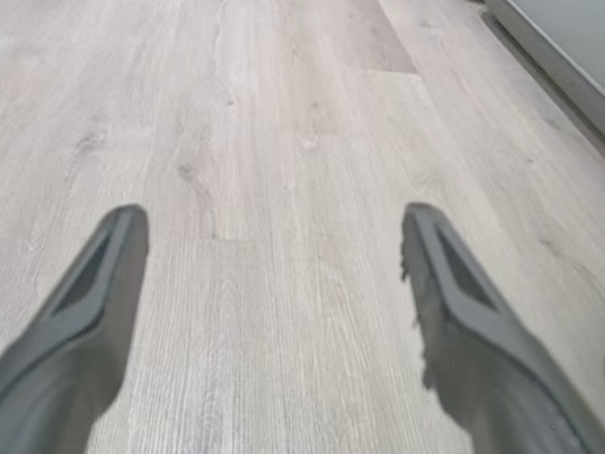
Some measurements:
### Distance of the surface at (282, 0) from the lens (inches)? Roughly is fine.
66

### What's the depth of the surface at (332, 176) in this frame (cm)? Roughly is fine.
105

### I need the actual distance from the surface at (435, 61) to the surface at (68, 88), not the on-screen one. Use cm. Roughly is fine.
82

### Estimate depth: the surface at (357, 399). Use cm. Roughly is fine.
72

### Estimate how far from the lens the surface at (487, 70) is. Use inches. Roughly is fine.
59

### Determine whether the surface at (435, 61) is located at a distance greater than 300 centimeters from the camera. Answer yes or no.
No.

